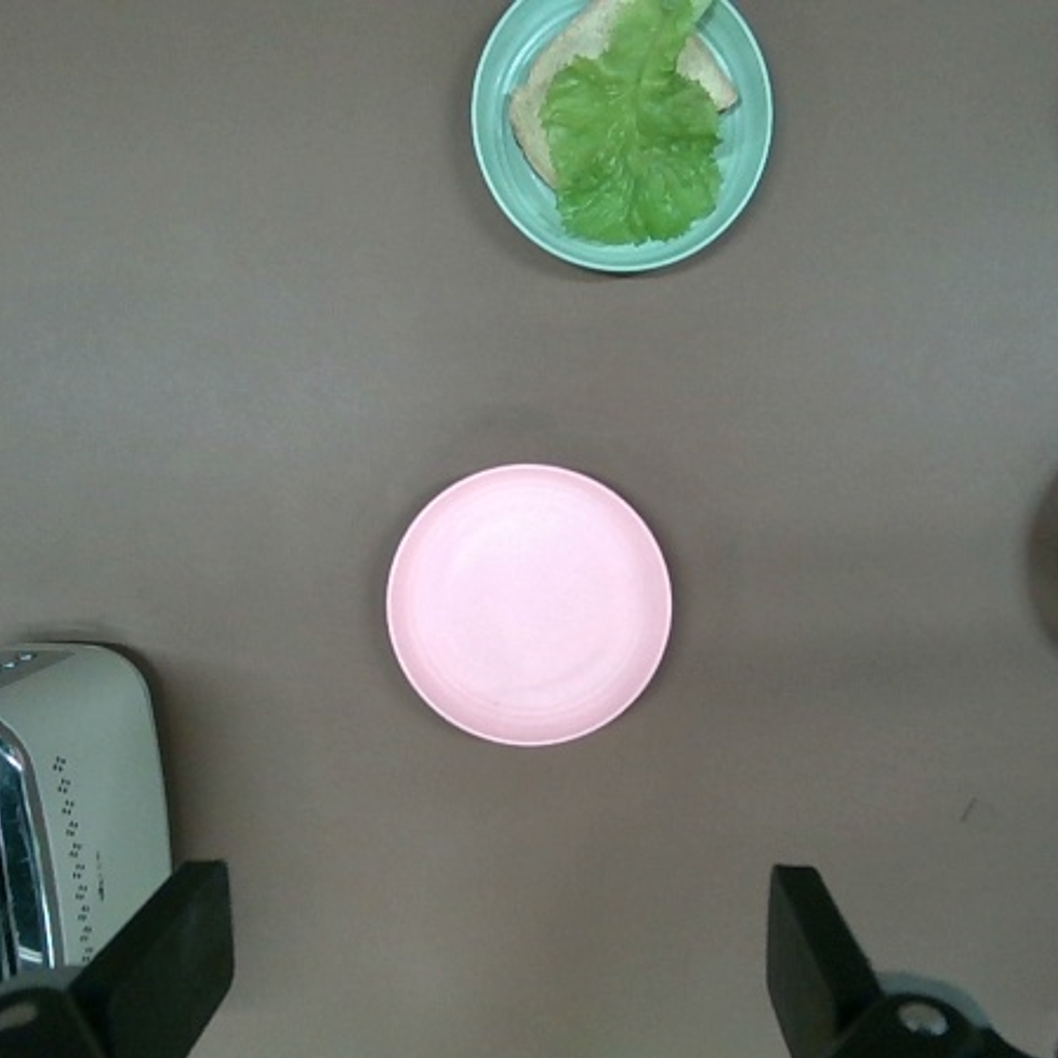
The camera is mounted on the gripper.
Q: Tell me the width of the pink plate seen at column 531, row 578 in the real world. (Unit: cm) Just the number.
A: 20.1
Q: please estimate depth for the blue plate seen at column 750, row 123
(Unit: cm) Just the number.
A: 60.5
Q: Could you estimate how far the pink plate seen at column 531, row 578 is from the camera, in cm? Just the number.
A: 65.9
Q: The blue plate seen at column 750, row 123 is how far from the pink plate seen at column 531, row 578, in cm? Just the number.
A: 34.2
